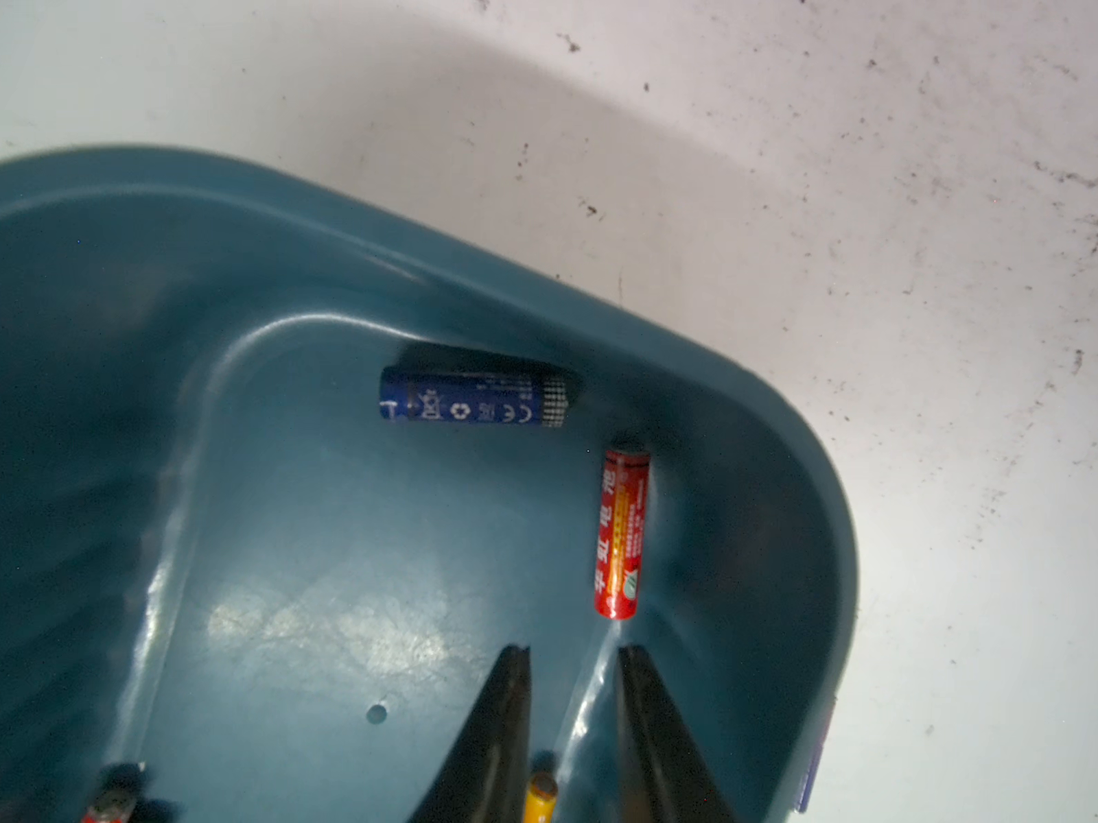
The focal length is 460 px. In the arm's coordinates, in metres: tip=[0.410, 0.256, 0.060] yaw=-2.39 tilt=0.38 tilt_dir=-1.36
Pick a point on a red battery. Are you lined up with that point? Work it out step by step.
Red battery: pixel (627, 464)
Going straight down, the gripper lands at: (533, 562)
Gap right in the image ≈ 0.027 m
Gap up in the image ≈ 0.030 m
Image right, in the arm's axes = (cos(yaw), sin(yaw)) = (cos(-2.39), sin(-2.39)) = (-0.731, -0.683)
Image up, in the arm's axes = (-sin(yaw), cos(yaw)) = (0.683, -0.731)
Move = gap right · image right + gap up · image up = 0.027 · (-0.731, -0.683) + 0.030 · (0.683, -0.731) = (0.001, -0.040) m
Target = tip + move = (0.410, 0.256) + (0.001, -0.040) = (0.411, 0.216) m
Distance to move = √(0.001² + (-0.040)²) = 0.040 m
Lined up (within 0.02 m)? 0.040 ≥ 0.02, so no
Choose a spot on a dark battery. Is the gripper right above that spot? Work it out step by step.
Dark battery: pixel (417, 396)
Going straight down, the gripper lands at: (533, 562)
Gap right in the image ≈ -0.033 m
Gap up in the image ≈ 0.050 m
Image right, in the arm's axes = (cos(yaw), sin(yaw)) = (cos(-2.39), sin(-2.39)) = (-0.731, -0.683)
Image up, in the arm's axes = (-sin(yaw), cos(yaw)) = (0.683, -0.731)
Move = gap right · image right + gap up · image up = -0.033 · (-0.731, -0.683) + 0.050 · (0.683, -0.731) = (0.058, -0.014) m
Target = tip + move = (0.410, 0.256) + (0.058, -0.014) = (0.468, 0.242) m
Distance to move = √(0.058² + (-0.014)²) = 0.060 m
Lined up (within 0.02 m)? 0.060 ≥ 0.02, so no
